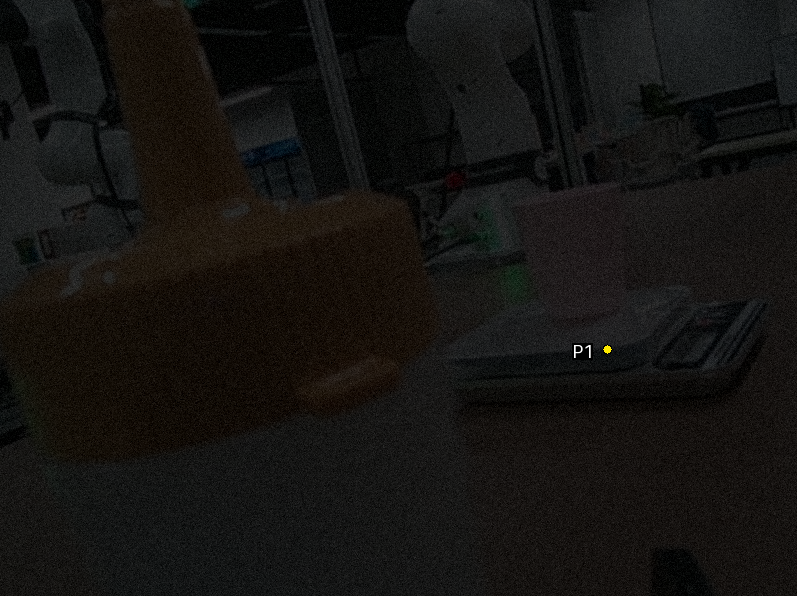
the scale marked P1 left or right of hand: right
